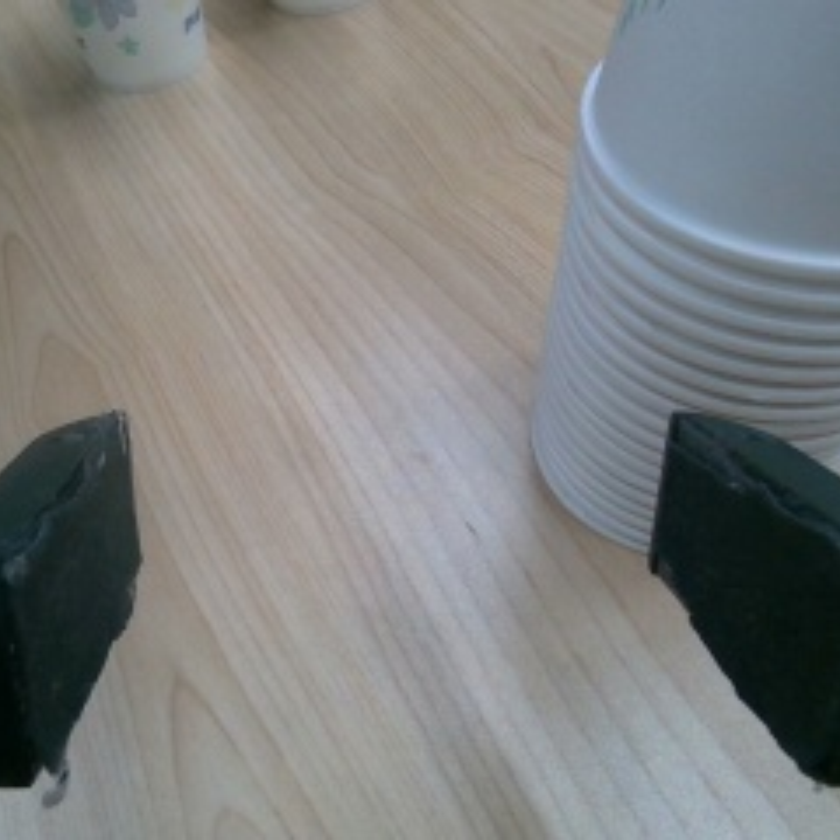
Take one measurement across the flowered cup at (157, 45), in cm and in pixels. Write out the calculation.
Actual size ~ 5.1 cm
Edges: (82, 45), (204, 45)
Size in the image = 204 - 82 = 122 px
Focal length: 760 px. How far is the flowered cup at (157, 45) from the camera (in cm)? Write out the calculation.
Distance from the camera = focal length * actual size / size in the image = 760 * 5.1 / 122 = 31.8 cm
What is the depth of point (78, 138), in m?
0.314
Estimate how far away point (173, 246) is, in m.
0.268
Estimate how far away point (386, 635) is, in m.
0.179
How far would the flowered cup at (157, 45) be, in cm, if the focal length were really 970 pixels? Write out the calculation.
Distance from the camera = focal length * actual size / size in the image = 970 * 5.1 / 122 = 40.5 cm
